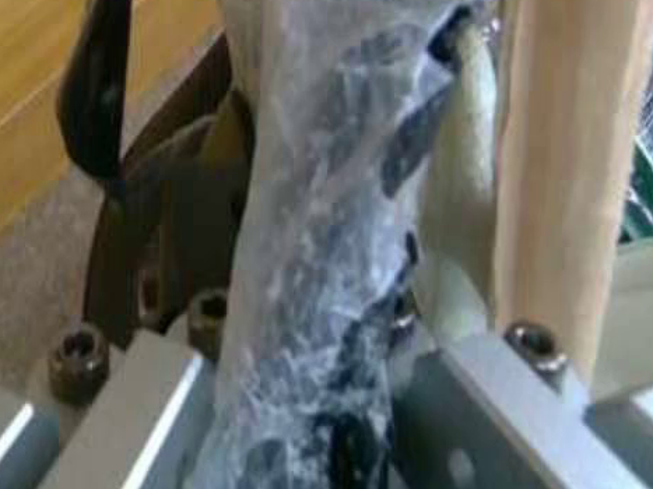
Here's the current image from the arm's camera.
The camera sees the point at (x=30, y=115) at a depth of 14 in.
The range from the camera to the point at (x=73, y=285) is 15 in.
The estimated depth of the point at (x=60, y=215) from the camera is 16 in.
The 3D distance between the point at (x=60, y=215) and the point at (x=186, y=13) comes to 6 in.
